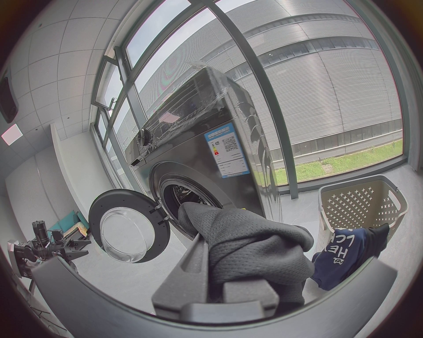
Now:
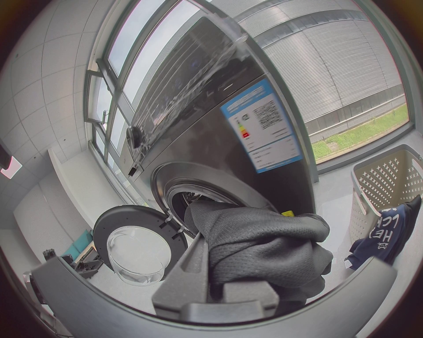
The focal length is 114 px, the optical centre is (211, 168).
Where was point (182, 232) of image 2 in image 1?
[167, 220]
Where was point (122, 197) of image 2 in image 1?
[113, 183]
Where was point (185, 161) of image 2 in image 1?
[179, 162]
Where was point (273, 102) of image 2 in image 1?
[233, 137]
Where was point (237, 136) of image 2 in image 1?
[211, 153]
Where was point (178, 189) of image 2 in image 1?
[170, 182]
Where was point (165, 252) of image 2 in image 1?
[149, 235]
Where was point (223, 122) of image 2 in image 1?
[205, 143]
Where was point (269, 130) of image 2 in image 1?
[230, 153]
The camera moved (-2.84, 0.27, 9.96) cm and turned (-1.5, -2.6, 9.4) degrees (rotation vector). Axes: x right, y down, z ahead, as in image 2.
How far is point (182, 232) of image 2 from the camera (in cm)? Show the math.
In image 1: (167, 220)
Lens distortion: too large to triangulate
Depth ≈ 46.3 cm
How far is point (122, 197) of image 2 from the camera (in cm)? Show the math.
In image 1: (113, 183)
Lens distortion: too large to triangulate
Depth ≈ 291.5 cm
